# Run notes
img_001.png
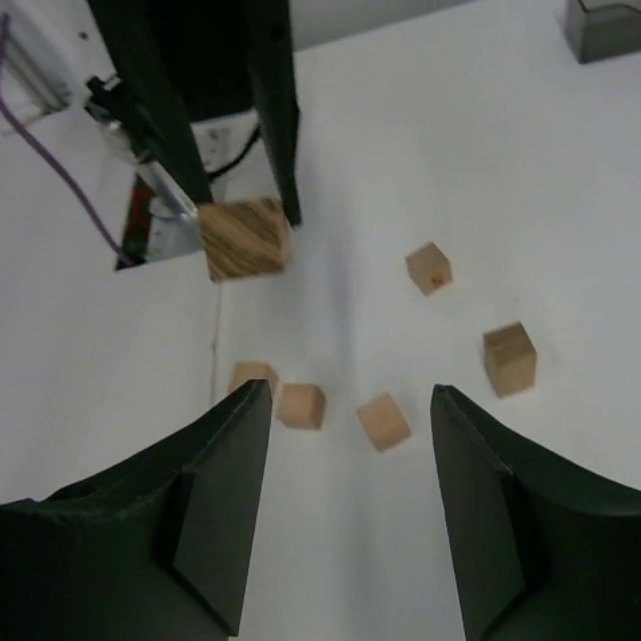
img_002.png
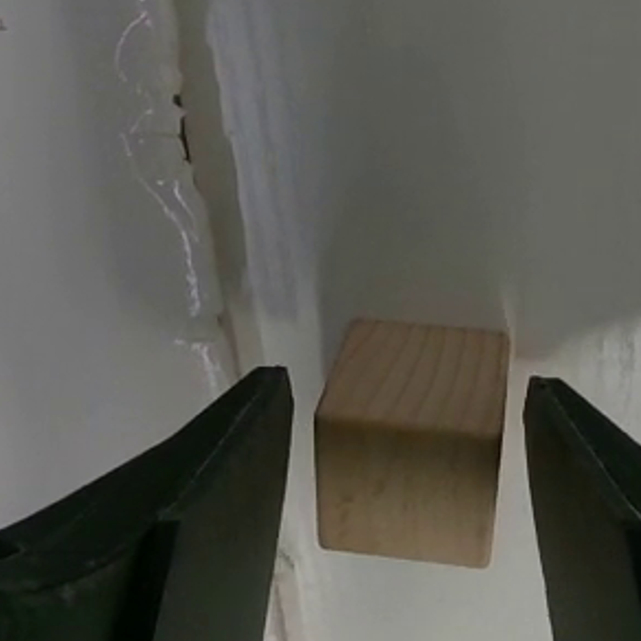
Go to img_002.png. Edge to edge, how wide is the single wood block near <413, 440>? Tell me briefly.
It's about 28 mm across.
